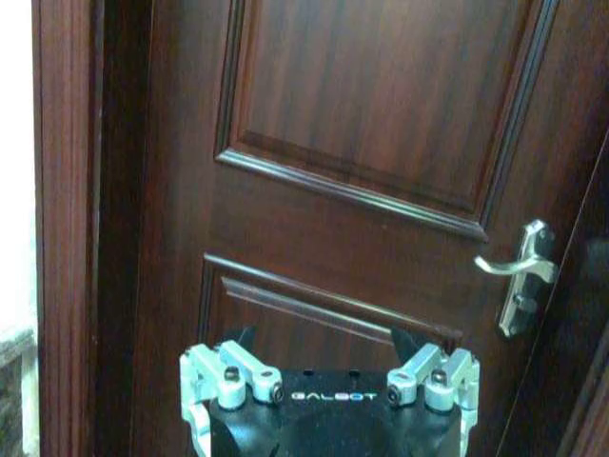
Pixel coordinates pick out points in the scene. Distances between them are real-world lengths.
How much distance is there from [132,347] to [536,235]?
671 mm

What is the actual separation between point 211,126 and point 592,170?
560 mm

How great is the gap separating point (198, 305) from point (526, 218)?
534 mm

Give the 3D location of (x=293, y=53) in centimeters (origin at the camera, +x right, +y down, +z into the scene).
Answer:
(-2.6, -19.4, 45.6)

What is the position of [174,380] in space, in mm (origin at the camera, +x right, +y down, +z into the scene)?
(-251, 208, 568)

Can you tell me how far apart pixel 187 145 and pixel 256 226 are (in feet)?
0.468

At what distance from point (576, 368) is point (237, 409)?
1.630 ft

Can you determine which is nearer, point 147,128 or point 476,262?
point 476,262

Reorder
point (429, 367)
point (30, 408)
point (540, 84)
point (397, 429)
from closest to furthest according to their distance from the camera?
point (397, 429), point (429, 367), point (540, 84), point (30, 408)

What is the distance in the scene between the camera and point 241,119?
47.8cm

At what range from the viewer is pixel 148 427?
59.1 cm

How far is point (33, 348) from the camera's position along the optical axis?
1.456 ft

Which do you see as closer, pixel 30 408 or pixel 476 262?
pixel 476 262

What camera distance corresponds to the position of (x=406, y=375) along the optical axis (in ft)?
0.421

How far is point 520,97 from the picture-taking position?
44.0 cm

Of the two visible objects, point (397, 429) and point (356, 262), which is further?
point (356, 262)

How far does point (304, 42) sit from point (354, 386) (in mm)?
408

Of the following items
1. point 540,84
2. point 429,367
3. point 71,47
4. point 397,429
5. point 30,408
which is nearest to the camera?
point 397,429

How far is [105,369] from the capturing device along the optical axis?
1.578ft

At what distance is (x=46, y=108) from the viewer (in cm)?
38.6

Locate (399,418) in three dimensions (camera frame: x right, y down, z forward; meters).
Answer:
(0.033, 0.054, 0.118)

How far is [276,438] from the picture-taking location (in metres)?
0.115

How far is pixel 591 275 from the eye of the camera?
1.386 ft
